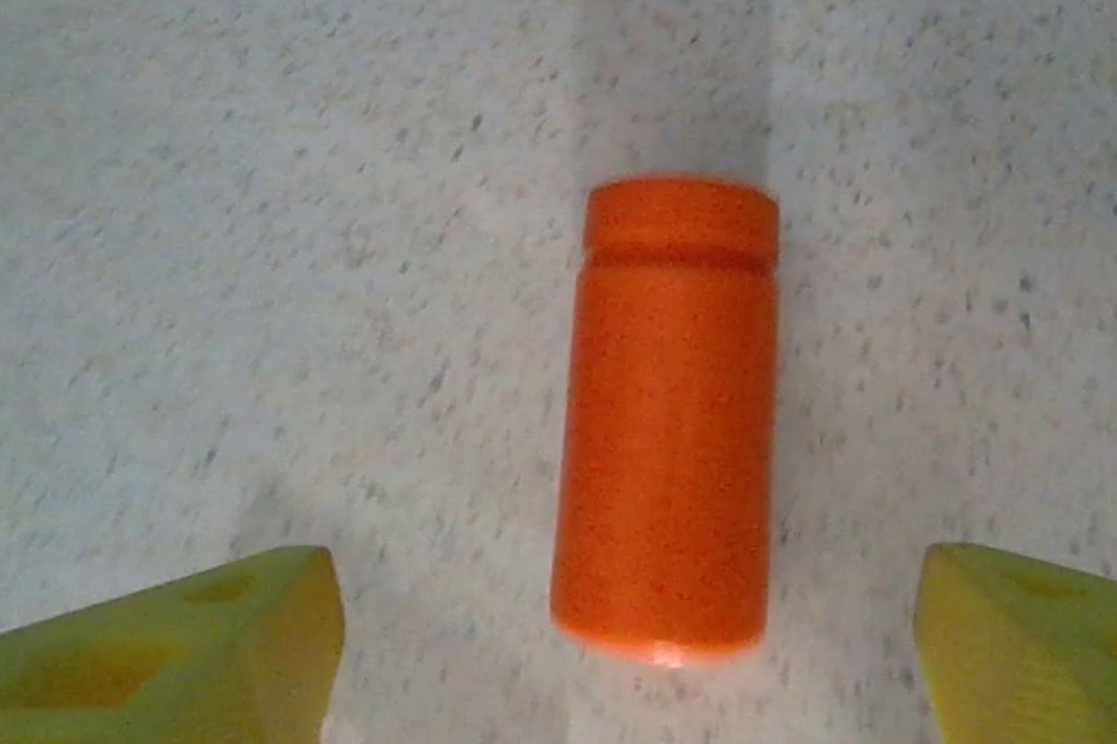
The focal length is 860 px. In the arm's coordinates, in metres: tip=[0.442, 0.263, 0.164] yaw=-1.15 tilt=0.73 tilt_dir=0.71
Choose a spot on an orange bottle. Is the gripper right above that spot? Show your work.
Orange bottle: pixel (662, 557)
Spot straight below the gripper: (746, 529)
Offset right in the image ~ -0.018 m
Offset up in the image ~ -0.006 m
Image right, in the arm's axes = (cos(yaw), sin(yaw)) = (cos(-1.15), sin(-1.15)) = (0.408, -0.913)
Image up, in the arm's axes = (-sin(yaw), cos(yaw)) = (0.913, 0.408)
Move = offset right * image right + offset up * image up = -0.018 * (0.408, -0.913) + (-0.006) * (0.913, 0.408) = (-0.013, 0.014) m
Target = tip + move = (0.442, 0.263) + (-0.013, 0.014) = (0.429, 0.277) m
Length of the move = sqrt((-0.013)**2 + 0.014**2) = 0.019 m
Lined up (within 0.02 m)? 0.019 < 0.02, so yes
